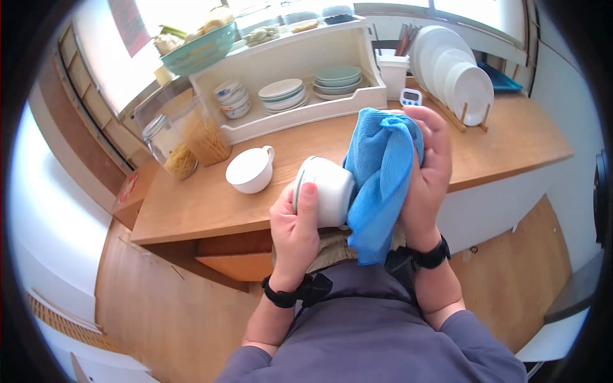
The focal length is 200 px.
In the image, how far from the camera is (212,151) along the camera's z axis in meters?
0.504

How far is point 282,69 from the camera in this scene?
600mm

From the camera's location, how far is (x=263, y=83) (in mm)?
633

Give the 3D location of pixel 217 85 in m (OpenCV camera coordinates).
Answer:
(-0.360, -0.441, 0.608)

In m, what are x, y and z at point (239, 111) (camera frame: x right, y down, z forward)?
(-0.255, -0.316, 0.626)

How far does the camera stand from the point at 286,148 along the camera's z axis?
494 mm

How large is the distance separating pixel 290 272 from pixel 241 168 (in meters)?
0.255

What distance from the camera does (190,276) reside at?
4.304 feet

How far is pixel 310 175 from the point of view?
0.233m

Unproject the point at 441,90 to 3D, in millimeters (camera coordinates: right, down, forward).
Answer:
(368, -303, 393)

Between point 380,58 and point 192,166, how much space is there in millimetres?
674

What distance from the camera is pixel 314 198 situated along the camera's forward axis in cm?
22.1

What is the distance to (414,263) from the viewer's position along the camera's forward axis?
0.749 feet

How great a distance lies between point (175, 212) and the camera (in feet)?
1.503
